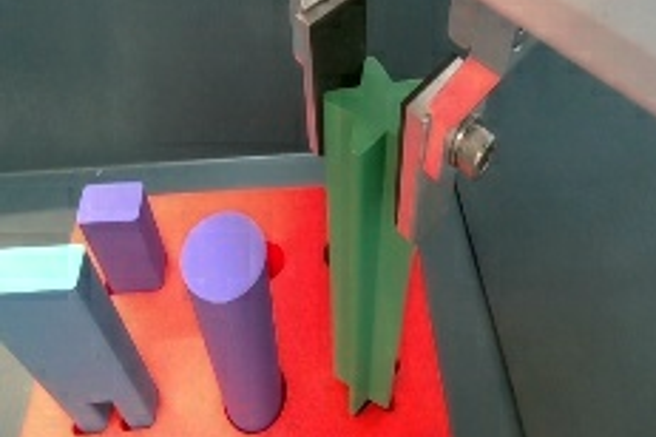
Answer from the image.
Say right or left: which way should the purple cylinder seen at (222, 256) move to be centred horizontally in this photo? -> right
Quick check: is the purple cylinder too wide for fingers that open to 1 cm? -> Yes
